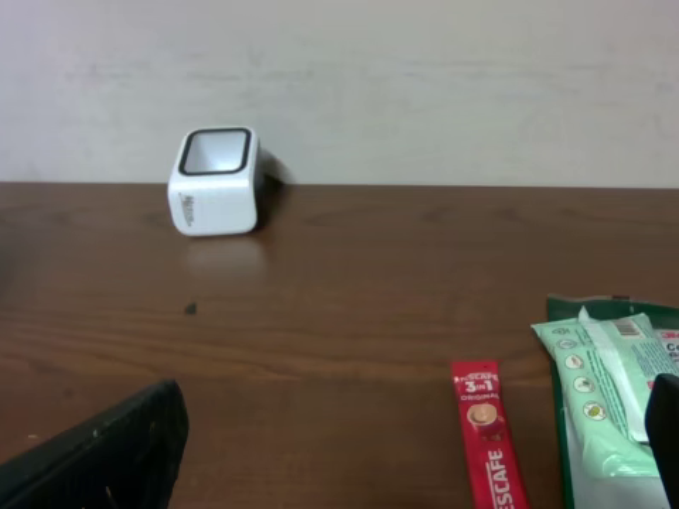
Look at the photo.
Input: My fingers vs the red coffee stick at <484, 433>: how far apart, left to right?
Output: Right 4.4cm
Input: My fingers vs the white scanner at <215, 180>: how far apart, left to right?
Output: Left 20.0cm
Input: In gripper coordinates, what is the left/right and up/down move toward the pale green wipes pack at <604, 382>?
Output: Right 12.0cm, then down 11.8cm
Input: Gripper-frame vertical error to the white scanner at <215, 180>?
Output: Down 5.6cm
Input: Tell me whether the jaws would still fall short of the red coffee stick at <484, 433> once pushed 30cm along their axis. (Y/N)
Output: N
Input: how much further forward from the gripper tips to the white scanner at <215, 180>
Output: 38.3cm
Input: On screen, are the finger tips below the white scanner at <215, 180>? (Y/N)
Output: Y
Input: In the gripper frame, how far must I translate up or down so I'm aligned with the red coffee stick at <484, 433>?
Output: Down 14.1cm
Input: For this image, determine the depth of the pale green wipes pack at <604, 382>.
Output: 28.1cm
